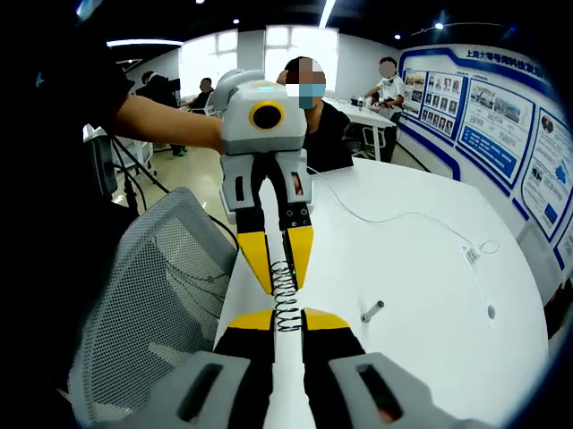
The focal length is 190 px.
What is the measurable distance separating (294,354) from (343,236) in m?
0.256

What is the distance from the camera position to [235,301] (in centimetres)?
27.4

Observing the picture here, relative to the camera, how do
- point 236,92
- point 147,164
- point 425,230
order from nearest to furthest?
point 236,92 < point 425,230 < point 147,164

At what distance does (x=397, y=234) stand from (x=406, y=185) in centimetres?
29.6

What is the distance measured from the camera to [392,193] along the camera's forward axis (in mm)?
534

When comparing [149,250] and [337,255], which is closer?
[149,250]

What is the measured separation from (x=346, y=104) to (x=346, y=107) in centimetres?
58.5

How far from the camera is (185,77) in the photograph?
323.5 cm

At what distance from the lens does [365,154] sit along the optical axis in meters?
2.320

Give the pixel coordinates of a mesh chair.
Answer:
(153, 286)

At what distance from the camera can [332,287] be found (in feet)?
0.986

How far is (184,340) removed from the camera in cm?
22.7

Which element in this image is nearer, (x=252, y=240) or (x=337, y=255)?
(x=252, y=240)

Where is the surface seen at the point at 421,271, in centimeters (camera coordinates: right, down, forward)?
(27.7, 10.5, 31.8)

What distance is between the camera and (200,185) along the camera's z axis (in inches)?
79.70

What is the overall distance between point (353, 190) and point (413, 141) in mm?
3576

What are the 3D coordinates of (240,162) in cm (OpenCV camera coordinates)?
(-4.5, -5.5, 16.4)

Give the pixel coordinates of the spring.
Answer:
(285, 299)

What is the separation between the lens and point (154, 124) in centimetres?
20.8
